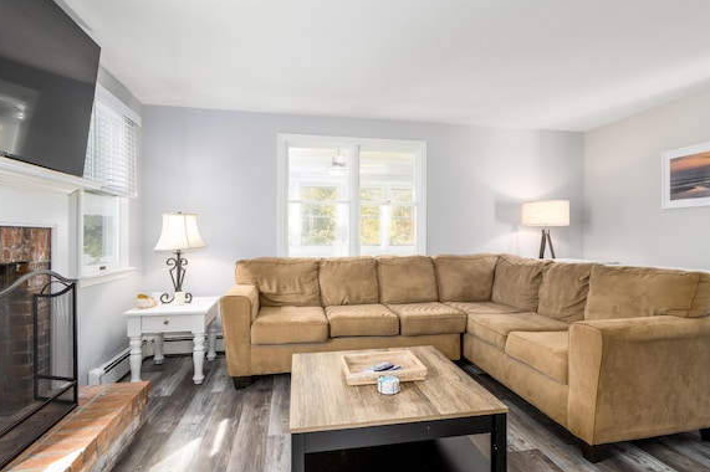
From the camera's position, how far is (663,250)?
3396mm

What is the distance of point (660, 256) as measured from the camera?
342cm

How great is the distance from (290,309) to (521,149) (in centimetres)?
313

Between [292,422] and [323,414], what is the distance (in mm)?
127

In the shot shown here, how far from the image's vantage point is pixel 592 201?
4.24 m

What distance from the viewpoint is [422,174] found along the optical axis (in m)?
4.06

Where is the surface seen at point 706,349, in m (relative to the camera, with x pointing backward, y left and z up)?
(-1.80, -1.77, -0.57)

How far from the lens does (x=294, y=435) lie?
1.38m

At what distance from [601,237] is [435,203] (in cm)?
195

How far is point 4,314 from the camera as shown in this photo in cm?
156

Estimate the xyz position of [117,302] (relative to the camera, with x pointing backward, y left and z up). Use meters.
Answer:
(-3.08, 1.90, -0.54)

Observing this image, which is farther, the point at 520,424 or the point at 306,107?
the point at 306,107

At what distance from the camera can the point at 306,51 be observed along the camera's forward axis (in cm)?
255

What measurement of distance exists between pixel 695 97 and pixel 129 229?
4995mm

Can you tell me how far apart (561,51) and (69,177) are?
3077 millimetres

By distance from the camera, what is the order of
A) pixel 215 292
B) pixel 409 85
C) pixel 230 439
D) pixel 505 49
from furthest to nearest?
pixel 215 292 > pixel 409 85 > pixel 505 49 > pixel 230 439

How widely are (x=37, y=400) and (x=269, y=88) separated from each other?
2.55 metres

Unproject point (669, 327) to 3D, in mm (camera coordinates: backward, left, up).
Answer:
(-1751, -1530, -445)

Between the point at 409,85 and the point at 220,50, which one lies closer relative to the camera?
the point at 220,50

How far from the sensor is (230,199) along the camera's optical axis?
372cm

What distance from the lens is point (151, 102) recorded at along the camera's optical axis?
356 centimetres

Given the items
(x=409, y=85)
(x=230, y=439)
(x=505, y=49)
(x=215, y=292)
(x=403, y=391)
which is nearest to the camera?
(x=403, y=391)

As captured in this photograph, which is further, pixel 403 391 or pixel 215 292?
pixel 215 292
